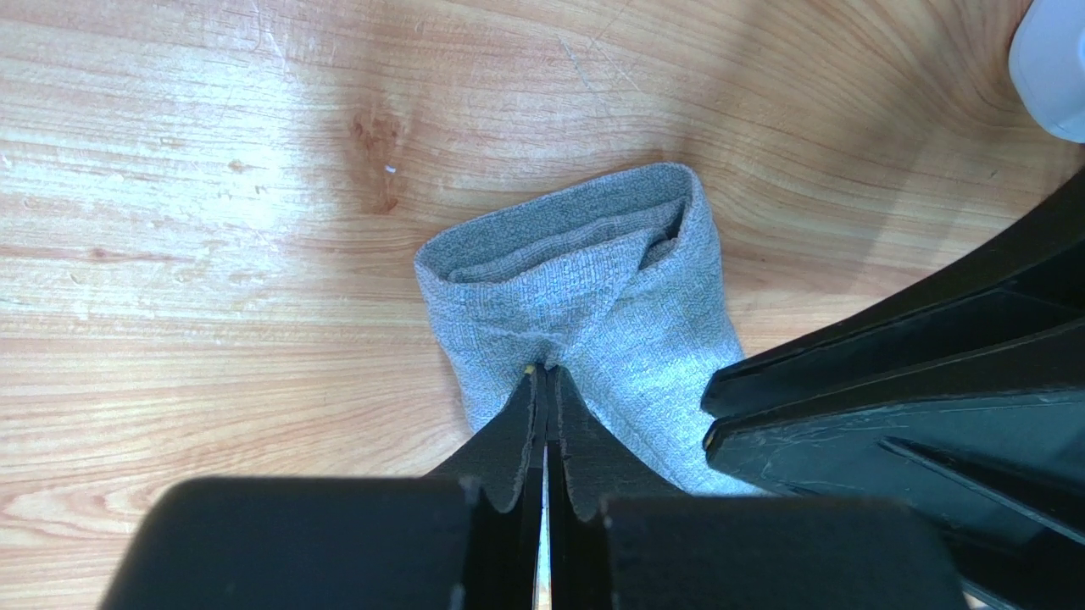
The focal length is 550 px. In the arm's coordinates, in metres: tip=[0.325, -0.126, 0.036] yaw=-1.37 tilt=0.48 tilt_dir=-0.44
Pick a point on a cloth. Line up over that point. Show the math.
Cloth: at (570, 282)
Spot straight below the gripper: (522, 329)
Offset right in the image ≈ 0.008 m
Offset up in the image ≈ 0.025 m
Image right, in the arm's axes = (cos(yaw), sin(yaw)) = (cos(-1.37), sin(-1.37)) = (0.199, -0.980)
Image up, in the arm's axes = (-sin(yaw), cos(yaw)) = (0.980, 0.199)
Move = offset right × image right + offset up × image up = 0.008 × (0.199, -0.980) + 0.025 × (0.980, 0.199) = (0.026, -0.003) m
Goal = tip + move = (0.325, -0.126) + (0.026, -0.003) = (0.351, -0.129) m
Distance to move = √(0.026² + (-0.003)²) = 0.026 m
Lined up already (within 0.02 m)? 0.026 ≥ 0.02, so no
